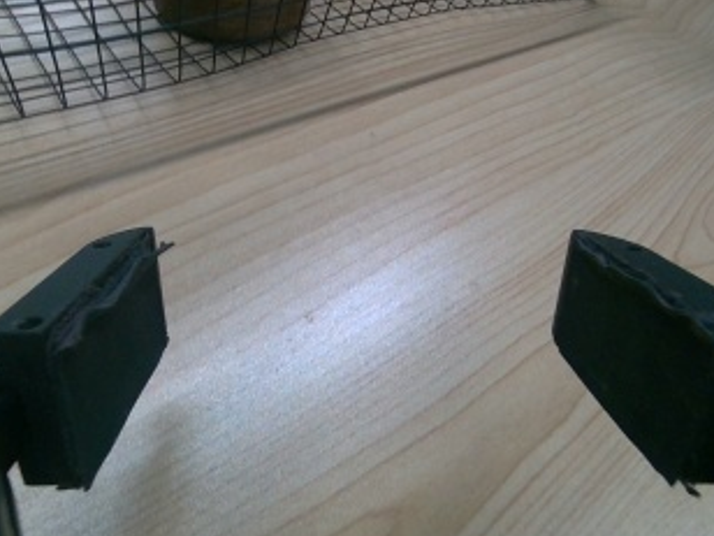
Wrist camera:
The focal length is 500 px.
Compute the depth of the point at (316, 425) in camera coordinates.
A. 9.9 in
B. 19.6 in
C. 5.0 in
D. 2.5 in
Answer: C.
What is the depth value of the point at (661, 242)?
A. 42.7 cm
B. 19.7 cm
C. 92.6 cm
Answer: B.
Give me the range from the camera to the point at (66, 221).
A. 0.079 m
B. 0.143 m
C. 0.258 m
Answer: B.
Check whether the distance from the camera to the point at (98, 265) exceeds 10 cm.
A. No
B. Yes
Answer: A.
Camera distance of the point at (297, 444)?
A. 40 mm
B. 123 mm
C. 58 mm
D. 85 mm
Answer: B.
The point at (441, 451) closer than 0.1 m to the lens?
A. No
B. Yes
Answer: A.
